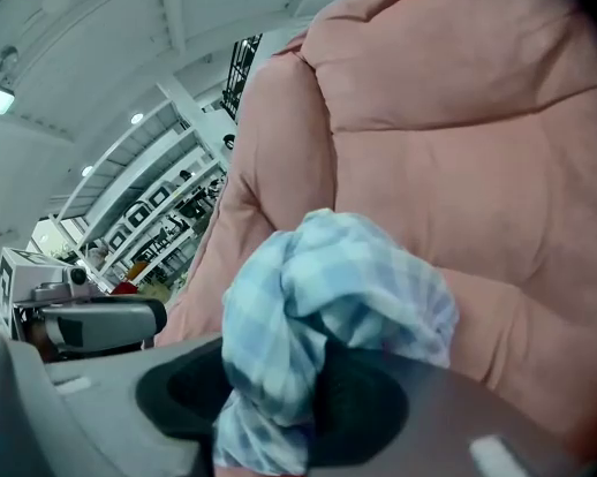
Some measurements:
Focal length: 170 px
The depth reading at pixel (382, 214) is 7.6 inches.
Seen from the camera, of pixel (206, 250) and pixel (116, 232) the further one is pixel (116, 232).
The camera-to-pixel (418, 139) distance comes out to 6.3 inches.
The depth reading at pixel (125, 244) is 53.9 inches.
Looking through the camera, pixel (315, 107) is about 9.3 inches away.
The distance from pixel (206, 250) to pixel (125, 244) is 81.3 inches.
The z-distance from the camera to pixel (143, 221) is 57.6 inches.
